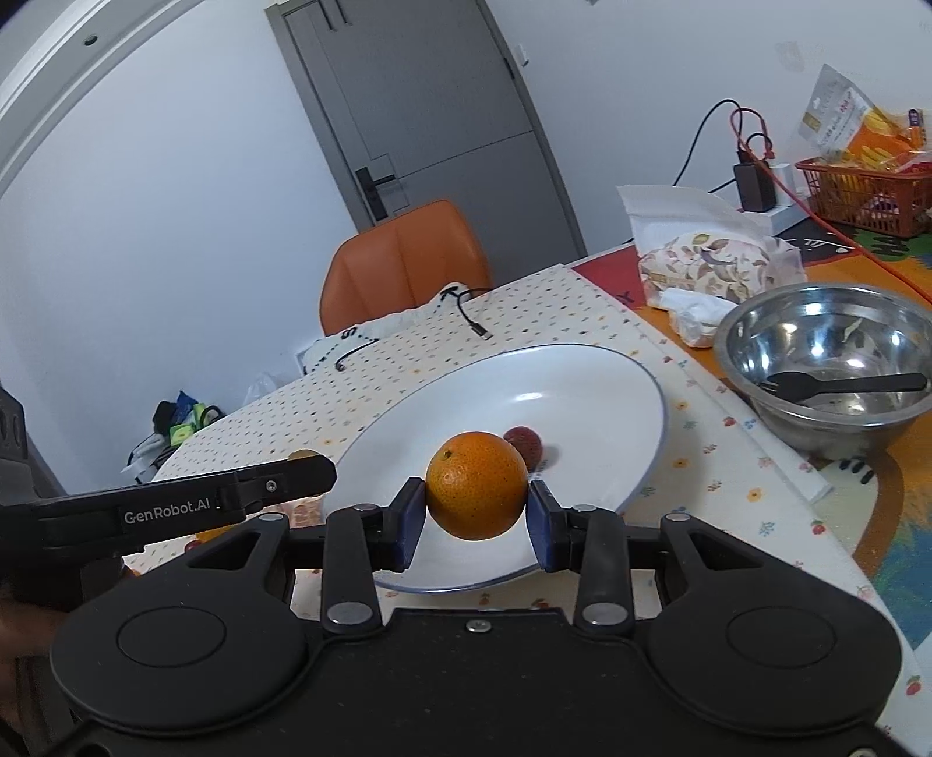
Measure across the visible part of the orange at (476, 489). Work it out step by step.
True size ~ 3.4 cm
Endpoints: (476, 432), (476, 540)
Apparent size = 540 - 432 = 108 px
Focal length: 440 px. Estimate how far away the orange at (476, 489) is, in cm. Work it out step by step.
Distance from the camera = focal length * true size / apparent size = 440 * 3.4 / 108 = 13.9 cm
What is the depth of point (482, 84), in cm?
153.1
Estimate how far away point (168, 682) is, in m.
0.03
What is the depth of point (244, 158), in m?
1.49
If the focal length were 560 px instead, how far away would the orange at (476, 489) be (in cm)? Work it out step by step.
Distance from the camera = focal length * true size / apparent size = 560 * 3.4 / 108 = 17.6 cm
